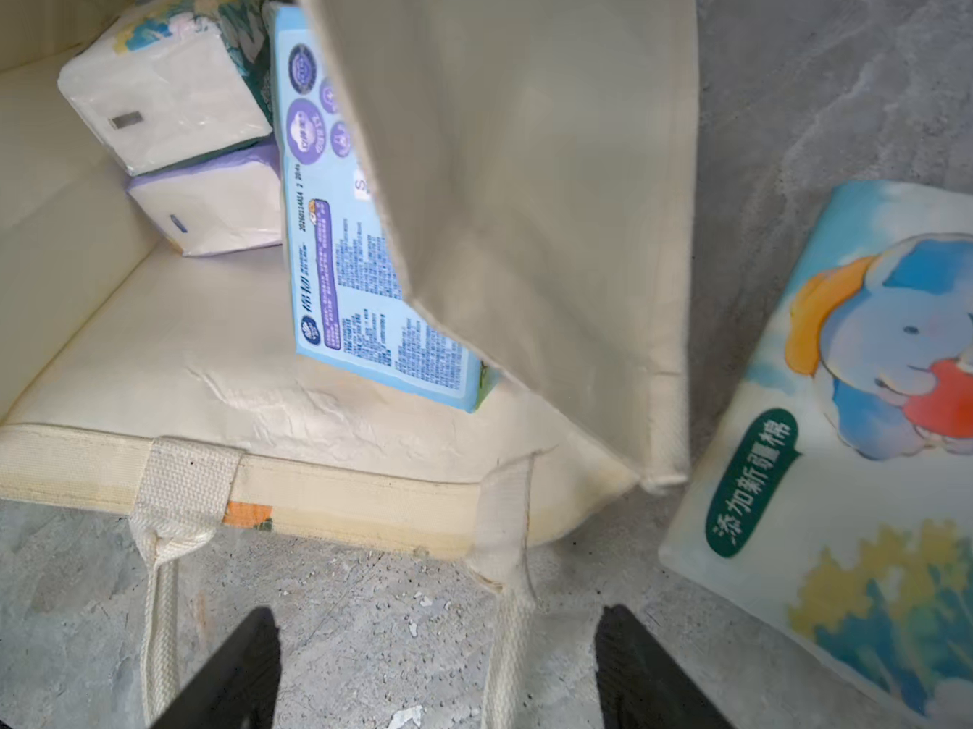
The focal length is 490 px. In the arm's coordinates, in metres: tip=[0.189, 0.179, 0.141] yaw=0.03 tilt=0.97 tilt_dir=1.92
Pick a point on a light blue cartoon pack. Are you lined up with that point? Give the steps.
Light blue cartoon pack: pixel (894, 512)
Spot straight below the gripper: (561, 616)
Gap right in the image ≈ 0.105 m
Gap up in the image ≈ 0.028 m
Image right, in the arm's axes = (cos(yaw), sin(yaw)) = (cos(0.03), sin(0.03)) = (1.000, 0.030)
Image up, in the arm's axes = (-sin(yaw), cos(yaw)) = (-0.030, 1.000)
Move = gap right · image right + gap up · image up = 0.105 · (1.000, 0.030) + 0.028 · (-0.030, 1.000) = (0.104, 0.031) m
Goal = tip + move = (0.189, 0.179) + (0.104, 0.031) = (0.293, 0.210) m
Distance to move = √(0.104² + 0.031²) = 0.109 m
Lined up (within 0.02 m)? 0.109 ≥ 0.02, so no
